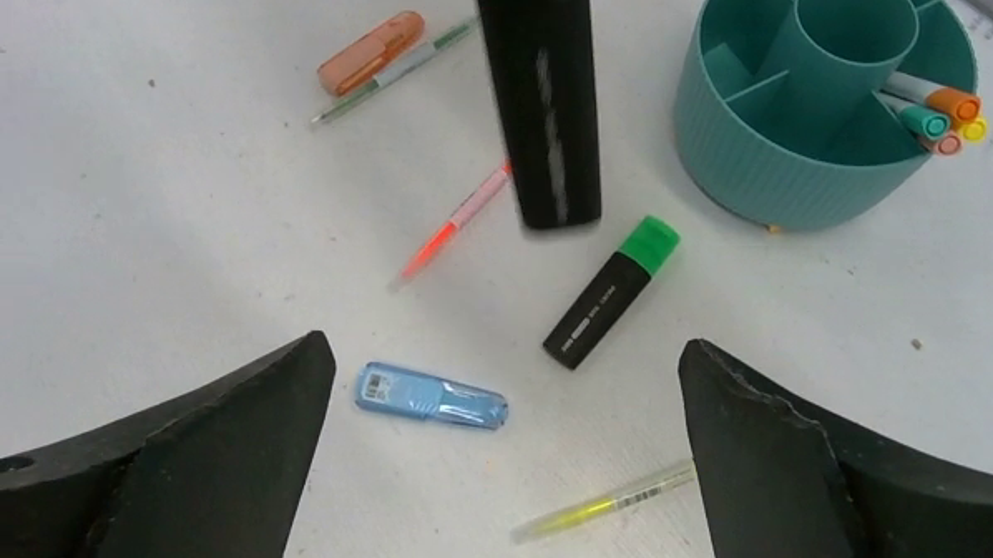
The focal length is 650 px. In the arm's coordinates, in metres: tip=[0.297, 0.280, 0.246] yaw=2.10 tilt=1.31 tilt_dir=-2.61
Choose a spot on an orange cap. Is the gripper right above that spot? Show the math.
Orange cap: pixel (953, 102)
Spot straight below the gripper: (519, 483)
Offset right in the picture ~ 0.199 m
Offset up in the picture ~ 0.152 m
Picture right, in the arm's axes = (cos(yaw), sin(yaw)) = (cos(2.10), sin(2.10)) = (-0.505, 0.863)
Picture up, in the arm's axes = (-sin(yaw), cos(yaw)) = (-0.863, -0.505)
Move = offset right * picture right + offset up * picture up = 0.199 * (-0.505, 0.863) + 0.152 * (-0.863, -0.505) = (-0.232, 0.095) m
Target = tip + move = (0.297, 0.280) + (-0.232, 0.095) = (0.065, 0.375) m
Length of the move = sqrt((-0.232)**2 + 0.095**2) = 0.251 m
Lined up (within 0.02 m)? 0.251 >= 0.02, so no
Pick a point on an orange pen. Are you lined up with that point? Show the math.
Orange pen: pixel (371, 52)
Spot straight below the gripper: (519, 483)
Offset right in the picture ~ -0.107 m
Offset up in the picture ~ 0.282 m
Picture right, in the arm's axes = (cos(yaw), sin(yaw)) = (cos(2.10), sin(2.10)) = (-0.505, 0.863)
Picture up, in the arm's axes = (-sin(yaw), cos(yaw)) = (-0.863, -0.505)
Move = offset right * picture right + offset up * picture up = -0.107 * (-0.505, 0.863) + 0.282 * (-0.863, -0.505) = (-0.189, -0.235) m
Target = tip + move = (0.297, 0.280) + (-0.189, -0.235) = (0.108, 0.045) m
Length of the move = sqrt((-0.189)**2 + (-0.235)**2) = 0.302 m
Lined up (within 0.02 m)? 0.302 >= 0.02, so no
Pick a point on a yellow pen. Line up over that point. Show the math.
Yellow pen: pixel (681, 472)
Spot straight below the gripper: (519, 483)
Offset right in the picture ~ 0.088 m
Offset up in the picture ~ 0.005 m
Picture right, in the arm's axes = (cos(yaw), sin(yaw)) = (cos(2.10), sin(2.10)) = (-0.505, 0.863)
Picture up, in the arm's axes = (-sin(yaw), cos(yaw)) = (-0.863, -0.505)
Move = offset right * picture right + offset up * picture up = 0.088 * (-0.505, 0.863) + 0.005 * (-0.863, -0.505) = (-0.049, 0.073) m
Target = tip + move = (0.297, 0.280) + (-0.049, 0.073) = (0.248, 0.353) m
Length of the move = sqrt((-0.049)**2 + 0.073**2) = 0.088 m
Lined up before moving (within 0.02 m)? 0.088 >= 0.02, so no
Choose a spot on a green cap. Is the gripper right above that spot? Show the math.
Green cap: pixel (651, 243)
Spot straight below the gripper: (519, 483)
Offset right in the picture ~ 0.077 m
Offset up in the picture ~ 0.137 m
Picture right, in the arm's axes = (cos(yaw), sin(yaw)) = (cos(2.10), sin(2.10)) = (-0.505, 0.863)
Picture up, in the arm's axes = (-sin(yaw), cos(yaw)) = (-0.863, -0.505)
Move = offset right * picture right + offset up * picture up = 0.077 * (-0.505, 0.863) + 0.137 * (-0.863, -0.505) = (-0.157, -0.003) m
Target = tip + move = (0.297, 0.280) + (-0.157, -0.003) = (0.140, 0.277) m
Length of the move = sqrt((-0.157)**2 + (-0.003)**2) = 0.157 m
Lined up (within 0.02 m)? 0.157 >= 0.02, so no
